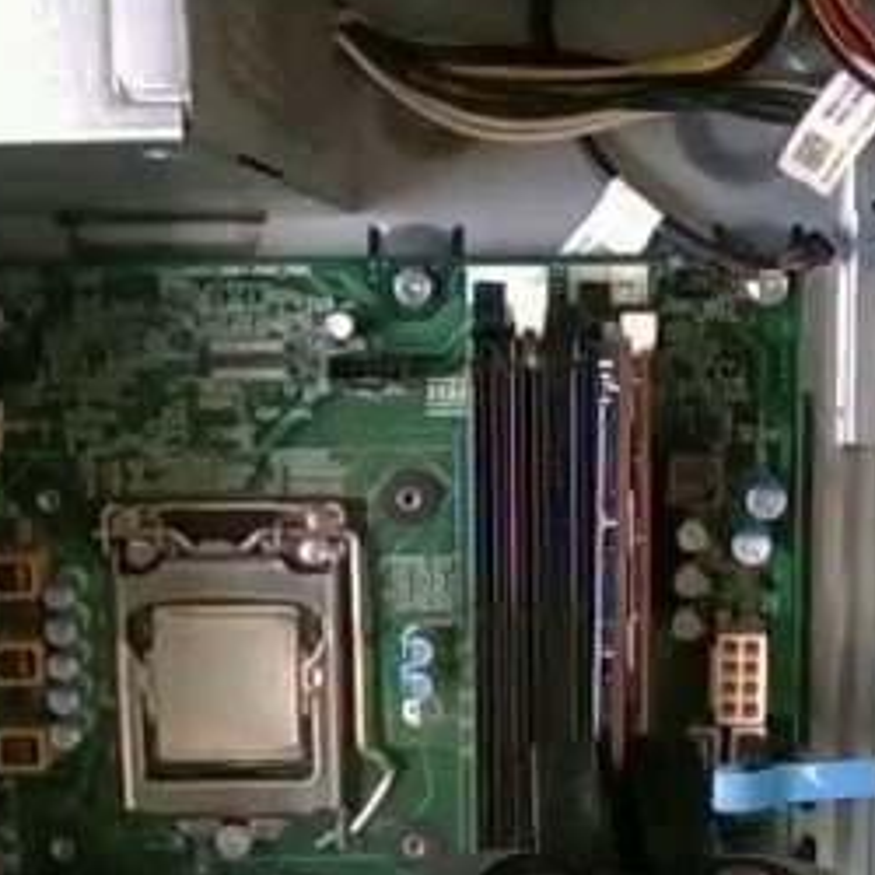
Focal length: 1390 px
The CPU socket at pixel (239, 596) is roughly 49mm across.
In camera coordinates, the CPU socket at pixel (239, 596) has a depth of 285mm.
